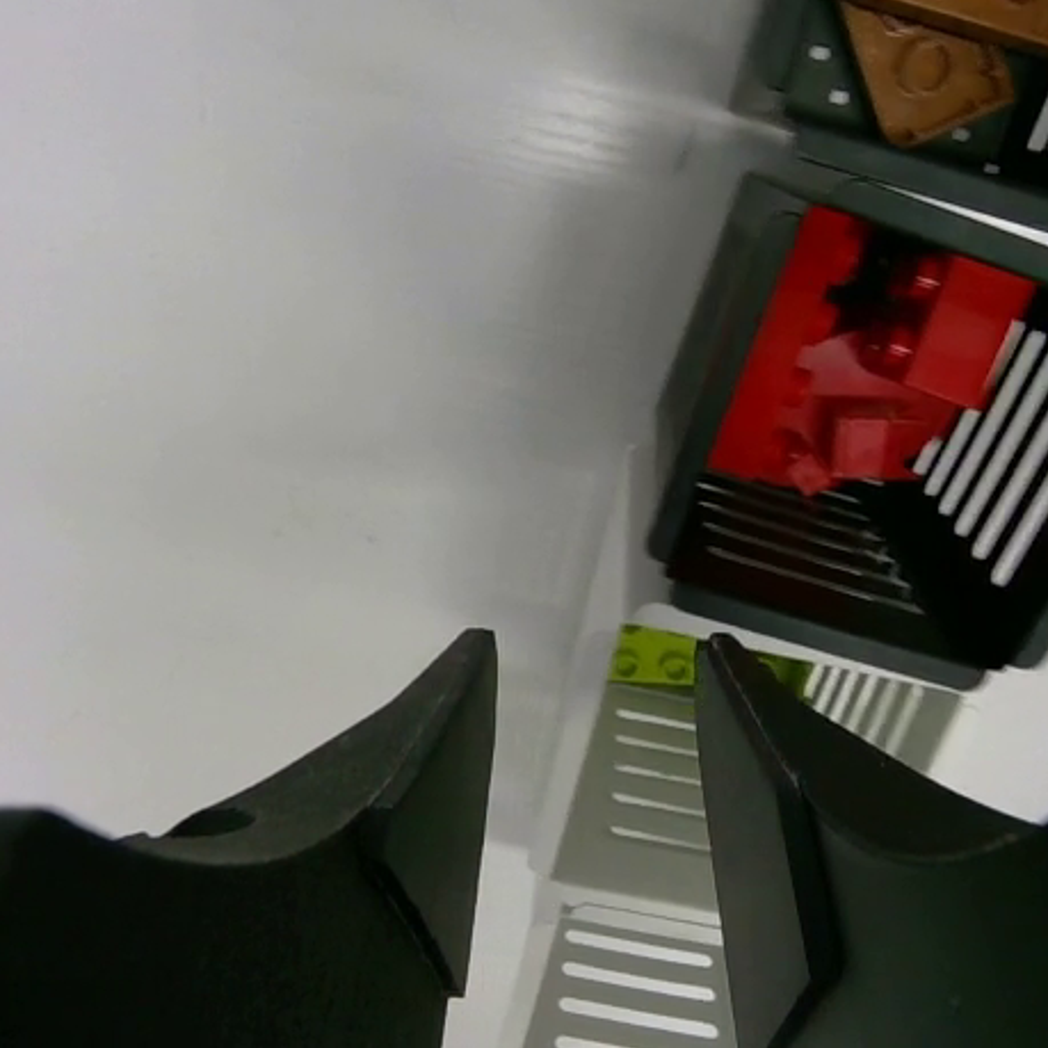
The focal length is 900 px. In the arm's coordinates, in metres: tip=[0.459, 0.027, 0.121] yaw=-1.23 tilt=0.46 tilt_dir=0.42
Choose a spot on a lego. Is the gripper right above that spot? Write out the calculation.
Lego: at (930, 81)
Spot straight below the gripper: (615, 415)
Offset right in the picture ≈ 0.080 m
Offset up in the picture ≈ 0.091 m
Picture right, in the arm's axes = (cos(yaw), sin(yaw)) = (cos(-1.23), sin(-1.23)) = (0.334, -0.942)
Picture up, in the arm's axes = (-sin(yaw), cos(yaw)) = (0.942, 0.334)
Move = offset right × picture right + offset up × picture up = 0.080 × (0.334, -0.942) + 0.091 × (0.942, 0.334) = (0.112, -0.045) m
Goal = tip + move = (0.459, 0.027) + (0.112, -0.045) = (0.571, -0.018) m
Length of the move = √(0.112² + (-0.045)²) = 0.121 m
Lined up (within 0.02 m)? 0.121 ≥ 0.02, so no
